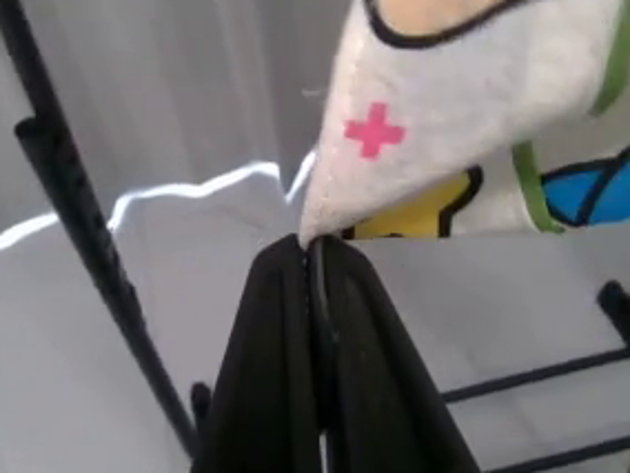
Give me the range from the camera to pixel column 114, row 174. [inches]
57.4 in
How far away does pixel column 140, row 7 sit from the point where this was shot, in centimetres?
121.3 cm
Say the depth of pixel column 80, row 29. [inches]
47.8 in
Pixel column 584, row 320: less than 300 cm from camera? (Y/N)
Y
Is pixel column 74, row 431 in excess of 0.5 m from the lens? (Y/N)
Y
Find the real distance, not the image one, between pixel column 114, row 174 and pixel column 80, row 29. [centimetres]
33.2 cm
